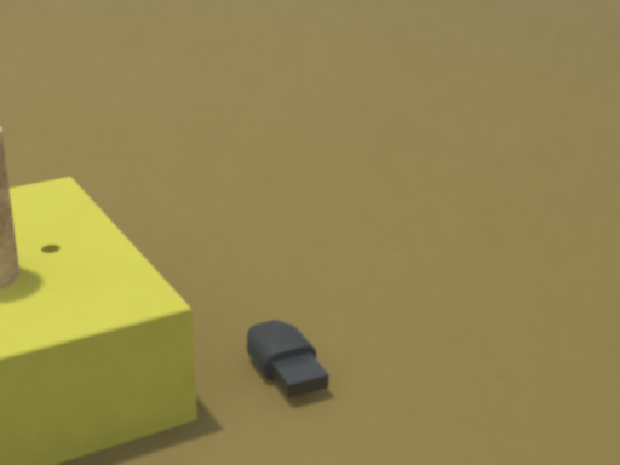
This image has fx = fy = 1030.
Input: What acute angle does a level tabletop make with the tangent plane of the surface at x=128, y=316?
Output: 1°.
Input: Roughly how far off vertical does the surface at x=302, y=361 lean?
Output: 89°.
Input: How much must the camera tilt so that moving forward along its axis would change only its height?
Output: 64°.
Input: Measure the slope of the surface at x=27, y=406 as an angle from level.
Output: 90°.
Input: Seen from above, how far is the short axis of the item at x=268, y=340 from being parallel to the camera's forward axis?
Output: 65°.
